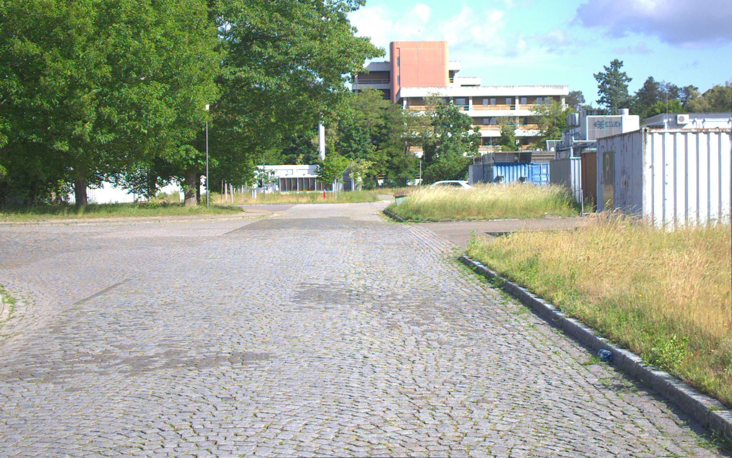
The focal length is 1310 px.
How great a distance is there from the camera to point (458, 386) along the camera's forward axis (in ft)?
32.1

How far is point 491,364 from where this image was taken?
36.8ft

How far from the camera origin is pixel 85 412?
8639 millimetres

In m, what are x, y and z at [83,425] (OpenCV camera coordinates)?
(-1.76, 1.26, 8.22)

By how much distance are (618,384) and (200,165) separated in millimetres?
57865

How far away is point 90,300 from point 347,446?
1042 cm

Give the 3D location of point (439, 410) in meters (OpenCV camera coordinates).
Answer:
(0.52, 1.25, 8.90)

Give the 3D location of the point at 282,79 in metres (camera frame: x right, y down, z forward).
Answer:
(-3.97, -7.04, 63.97)

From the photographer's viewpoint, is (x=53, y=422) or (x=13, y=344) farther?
(x=13, y=344)

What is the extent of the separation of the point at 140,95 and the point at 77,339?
39118mm

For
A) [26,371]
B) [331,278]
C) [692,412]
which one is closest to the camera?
[692,412]

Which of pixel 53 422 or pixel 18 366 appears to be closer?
pixel 53 422

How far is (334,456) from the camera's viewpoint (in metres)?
7.38

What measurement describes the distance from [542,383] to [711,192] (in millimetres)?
20750

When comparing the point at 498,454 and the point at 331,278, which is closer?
the point at 498,454

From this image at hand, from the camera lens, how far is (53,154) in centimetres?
5411

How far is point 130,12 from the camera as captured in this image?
50817 millimetres

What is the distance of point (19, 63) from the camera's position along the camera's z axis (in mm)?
51971

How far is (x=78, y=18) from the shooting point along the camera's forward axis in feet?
163

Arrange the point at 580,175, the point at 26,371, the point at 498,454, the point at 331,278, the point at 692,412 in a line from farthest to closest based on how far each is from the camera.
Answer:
the point at 580,175, the point at 331,278, the point at 26,371, the point at 692,412, the point at 498,454

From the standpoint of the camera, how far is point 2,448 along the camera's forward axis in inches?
300

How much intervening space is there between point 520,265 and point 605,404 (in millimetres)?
9632

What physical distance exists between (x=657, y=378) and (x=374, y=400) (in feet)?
8.06
